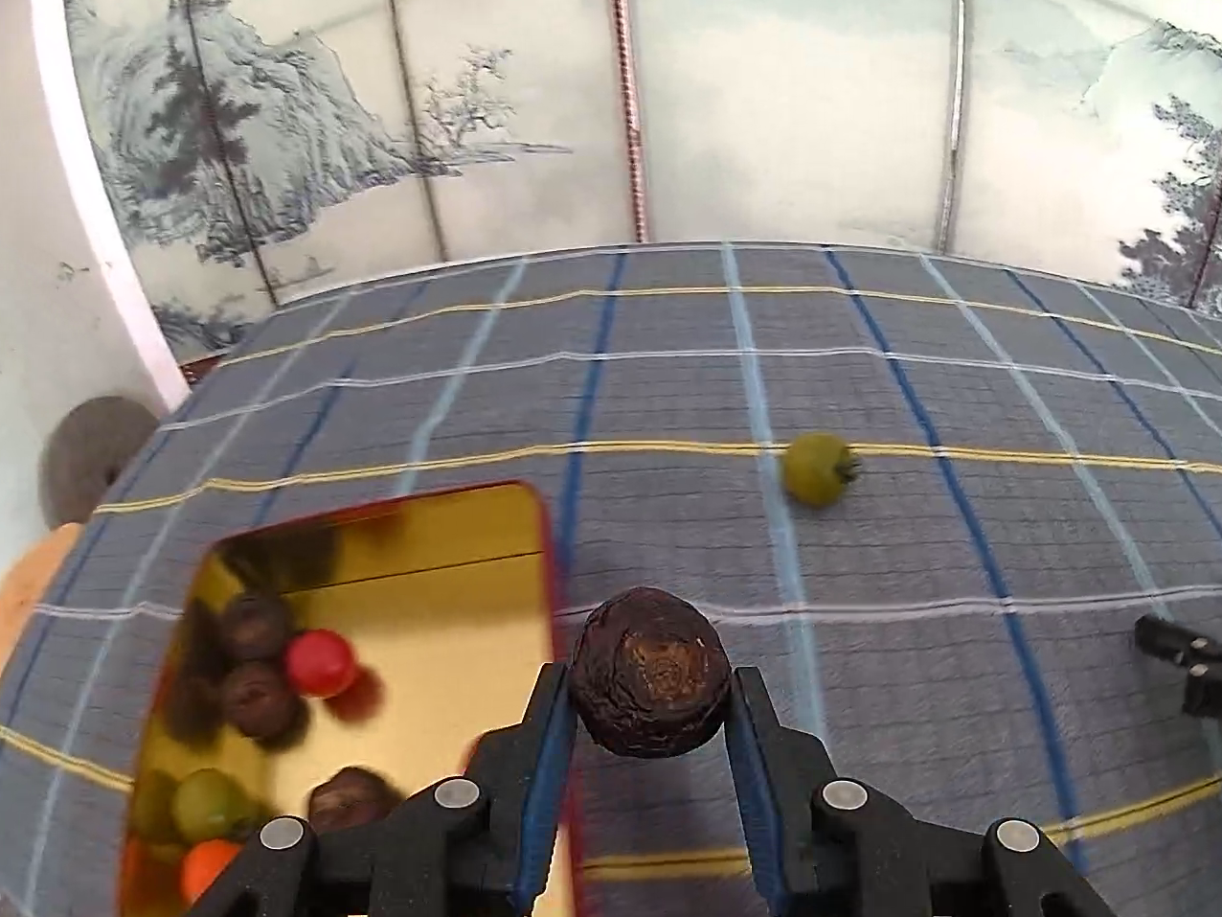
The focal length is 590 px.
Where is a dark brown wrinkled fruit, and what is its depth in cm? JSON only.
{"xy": [649, 671], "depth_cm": 11.2}
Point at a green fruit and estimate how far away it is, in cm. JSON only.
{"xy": [819, 469], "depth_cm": 27.2}
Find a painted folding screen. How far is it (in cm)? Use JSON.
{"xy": [644, 72], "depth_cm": 66.7}
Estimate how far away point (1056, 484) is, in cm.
28.9
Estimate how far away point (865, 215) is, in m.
0.796
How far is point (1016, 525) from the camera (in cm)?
27.0
